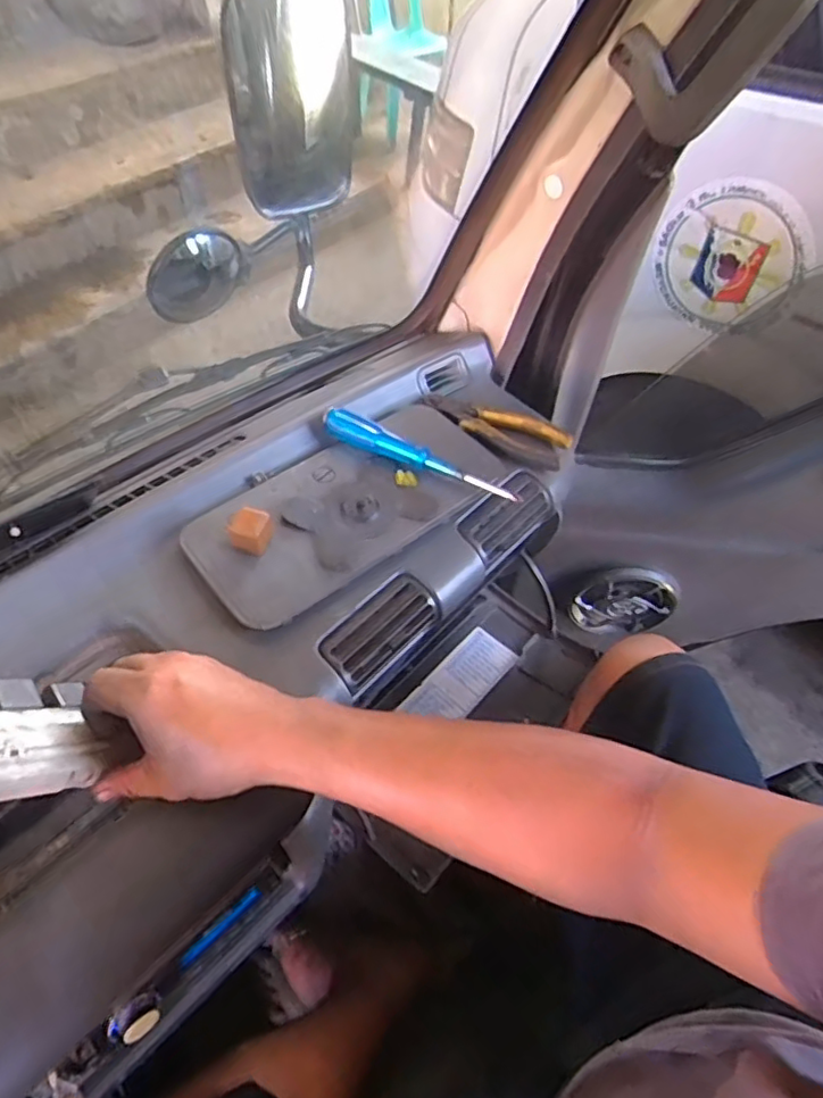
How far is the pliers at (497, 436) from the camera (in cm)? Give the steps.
Edge pixels: (422, 399), (560, 461)
Actual size across the line of sight ≈ 15.1 cm
Size in the image = sqrt((560 - 422)^2 + (461 - 399)^2) = 151 px
Focal length ≈ 670 px
Distance from the camera = focal length * actual size / size in the image = 670 * 15.1 / 151 = 67.0 cm
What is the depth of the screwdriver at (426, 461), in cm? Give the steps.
Edge pixels: (323, 416), (515, 502)
Actual size across the line of sight ≈ 19.3 cm
Size in the image = sqrt((515 - 323)^2 + (502 - 416)^2) = 210 px
Distance from the camera = focal length * actual size / size in the image = 670 * 19.3 / 210 = 61.6 cm
